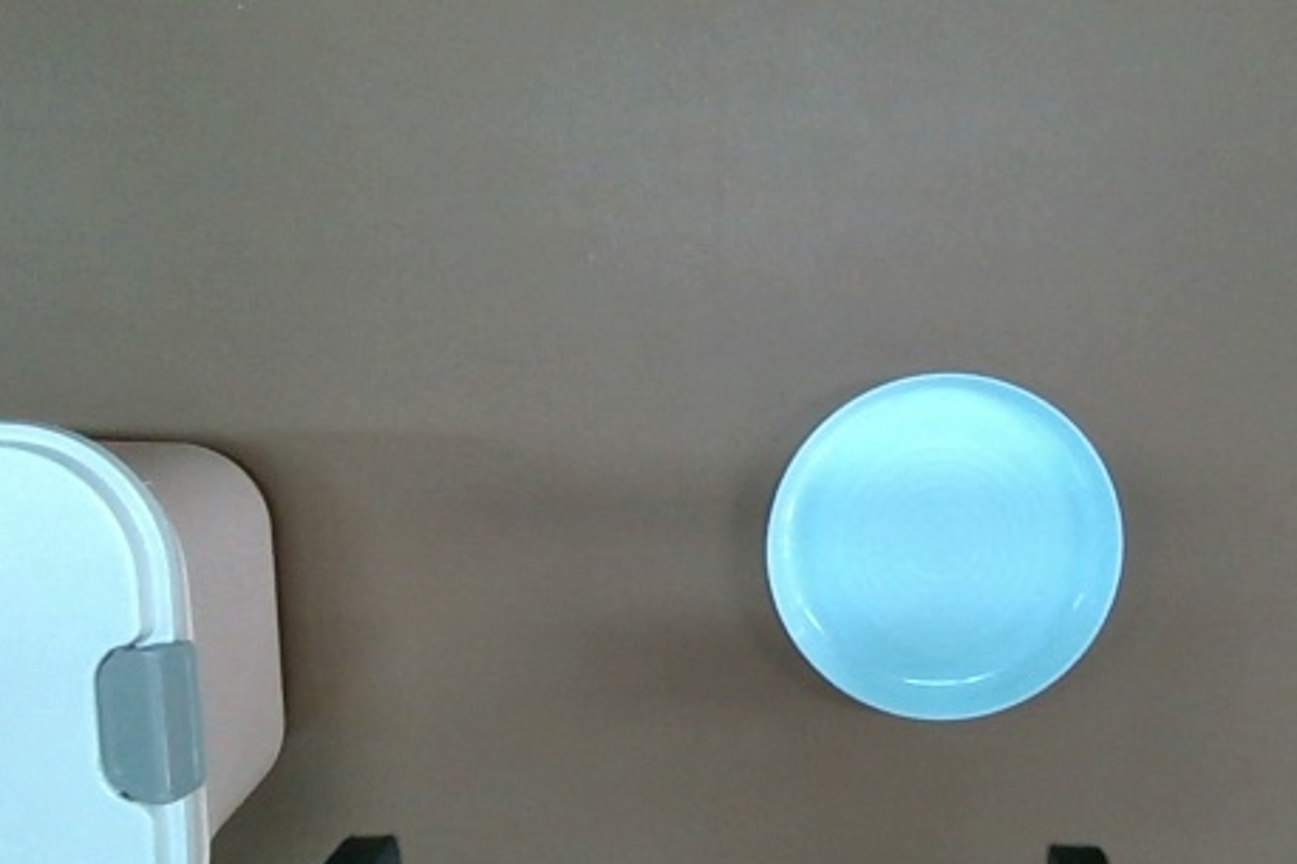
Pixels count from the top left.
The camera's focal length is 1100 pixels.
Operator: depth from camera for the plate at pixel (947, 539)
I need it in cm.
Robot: ~58.1 cm.
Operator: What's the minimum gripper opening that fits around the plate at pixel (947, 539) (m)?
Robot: ~0.183 m.
